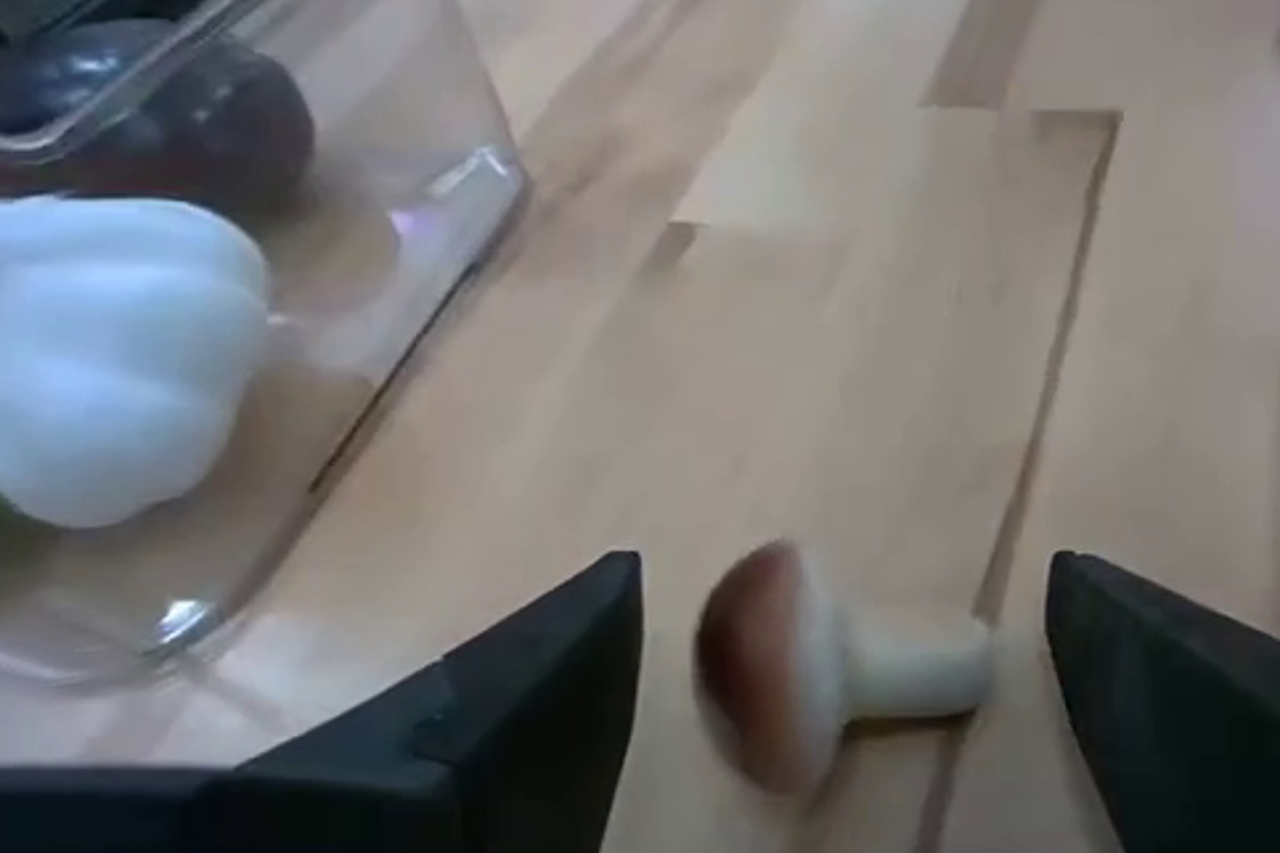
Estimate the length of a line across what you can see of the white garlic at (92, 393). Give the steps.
Physical size ~ 5.7 cm
Edges: (92, 200), (92, 525)
Apparent size = 525 - 200 = 325 px
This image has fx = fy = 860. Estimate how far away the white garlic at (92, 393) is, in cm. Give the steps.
Distance from the camera = focal length * physical size / apparent size = 860 * 5.7 / 325 = 15.1 cm
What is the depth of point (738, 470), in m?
0.141
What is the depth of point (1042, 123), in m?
0.179
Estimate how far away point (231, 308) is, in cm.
15.7
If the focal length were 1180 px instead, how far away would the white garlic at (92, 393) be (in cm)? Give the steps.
Distance from the camera = focal length * physical size / apparent size = 1180 * 5.7 / 325 = 20.7 cm
